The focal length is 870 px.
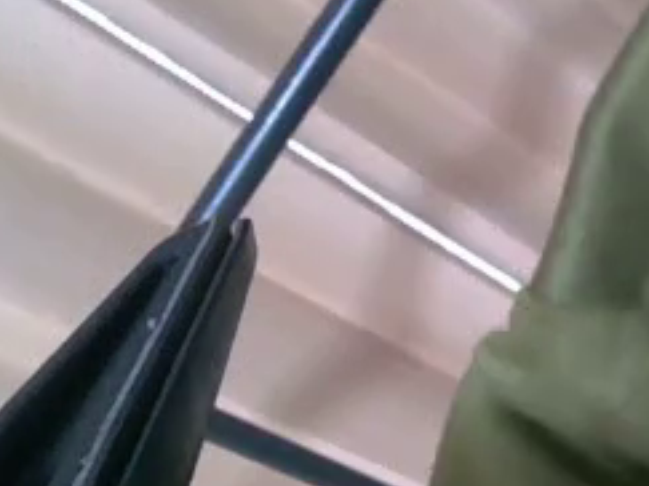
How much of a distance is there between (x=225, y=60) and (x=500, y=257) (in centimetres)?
29.6

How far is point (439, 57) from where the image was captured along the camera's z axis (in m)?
0.755

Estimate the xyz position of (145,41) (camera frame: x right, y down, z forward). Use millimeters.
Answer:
(-127, -149, 689)

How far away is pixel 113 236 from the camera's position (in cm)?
74.3

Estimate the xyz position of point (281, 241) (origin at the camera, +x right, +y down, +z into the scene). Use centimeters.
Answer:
(-3.4, -0.1, 77.7)

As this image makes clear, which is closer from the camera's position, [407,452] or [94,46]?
[94,46]

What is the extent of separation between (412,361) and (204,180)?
0.912 feet

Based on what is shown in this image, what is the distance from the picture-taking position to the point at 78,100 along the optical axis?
698mm

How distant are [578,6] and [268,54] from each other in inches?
10.79

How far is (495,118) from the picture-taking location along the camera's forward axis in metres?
0.789

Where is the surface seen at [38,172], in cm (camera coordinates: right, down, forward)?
(-21.0, -5.3, 71.5)

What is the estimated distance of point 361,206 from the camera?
0.760 meters

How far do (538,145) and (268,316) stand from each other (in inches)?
11.54

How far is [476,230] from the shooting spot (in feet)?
2.559

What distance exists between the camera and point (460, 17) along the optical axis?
2.432 ft

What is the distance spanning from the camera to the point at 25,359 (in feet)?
2.450

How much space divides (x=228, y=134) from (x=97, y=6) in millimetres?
128

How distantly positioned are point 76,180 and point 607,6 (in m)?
0.470

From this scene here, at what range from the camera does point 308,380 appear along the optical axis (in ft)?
2.681
